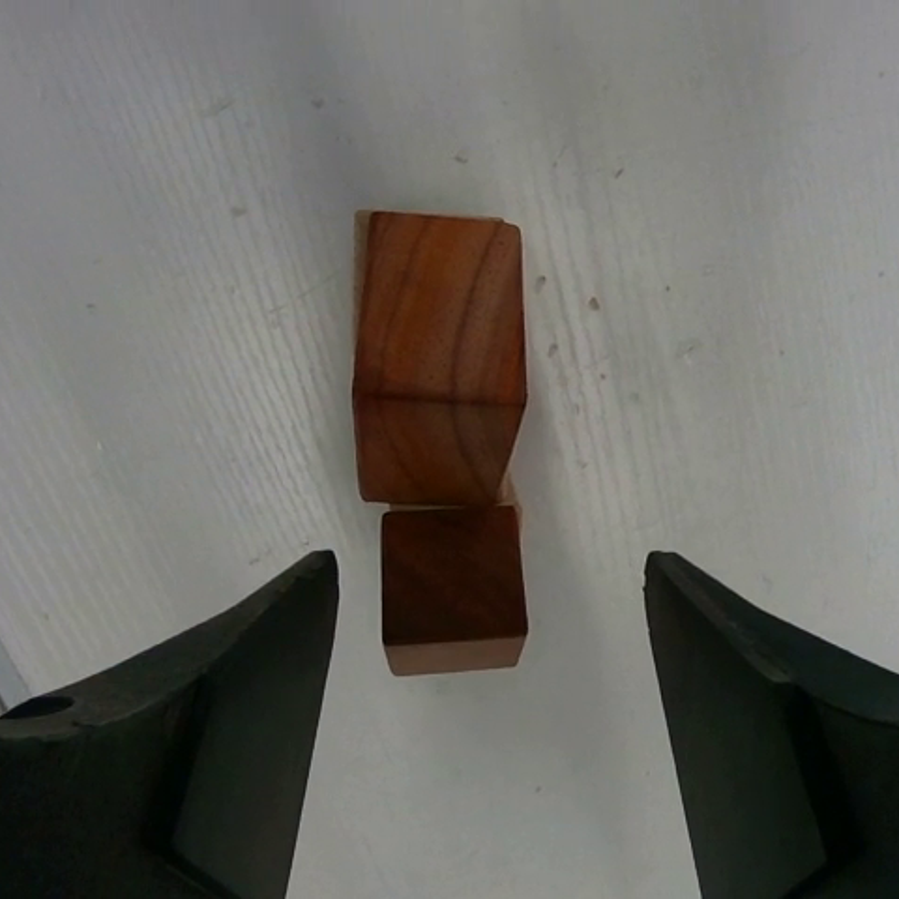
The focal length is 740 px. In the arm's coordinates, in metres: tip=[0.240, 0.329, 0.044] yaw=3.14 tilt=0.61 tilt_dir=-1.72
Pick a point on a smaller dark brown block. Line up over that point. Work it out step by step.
Smaller dark brown block: at (452, 590)
Going straight down, the gripper lands at: (490, 523)
Error right in the picture ≈ -0.009 m
Error up in the picture ≈ -0.014 m
Picture right, in the arm's axes = (cos(yaw), sin(yaw)) = (cos(3.14), sin(3.14)) = (-1.000, 0.002)
Picture up, in the arm's axes = (-sin(yaw), cos(yaw)) = (-0.002, -1.000)
Move = error right · picture right + error up · picture up = -0.009 · (-1.000, 0.002) + (-0.014) · (-0.002, -1.000) = (0.009, 0.014) m
Target = tip + move = (0.240, 0.329) + (0.009, 0.014) = (0.249, 0.343) m
Distance to move = √(0.009² + 0.014²) = 0.017 m
Lined up to begin with (within 0.02 m)? 0.017 < 0.02, so yes
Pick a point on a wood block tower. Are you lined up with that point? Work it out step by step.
Wood block tower: at (439, 373)
Going straight down, the gripper lands at: (490, 523)
Error right in the picture ≈ -0.010 m
Error up in the picture ≈ 0.037 m
Picture right, in the arm's axes = (cos(yaw), sin(yaw)) = (cos(3.14), sin(3.14)) = (-1.000, 0.002)
Picture up, in the arm's axes = (-sin(yaw), cos(yaw)) = (-0.002, -1.000)
Move = error right · picture right + error up · picture up = -0.010 · (-1.000, 0.002) + 0.037 · (-0.002, -1.000) = (0.010, -0.037) m
Target = tip + move = (0.240, 0.329) + (0.010, -0.037) = (0.250, 0.292) m
Distance to move = √(0.010² + (-0.037)²) = 0.038 m
Lined up (within 0.02 m)? 0.038 ≥ 0.02, so no
